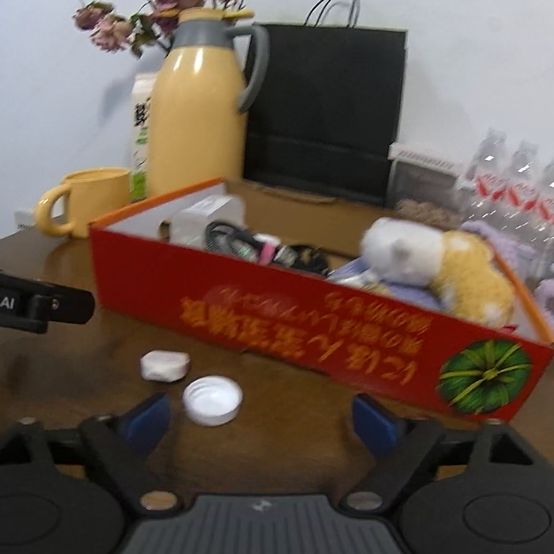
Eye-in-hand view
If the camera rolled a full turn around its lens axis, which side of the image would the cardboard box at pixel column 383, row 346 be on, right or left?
Right
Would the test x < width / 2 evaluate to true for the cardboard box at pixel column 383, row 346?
No
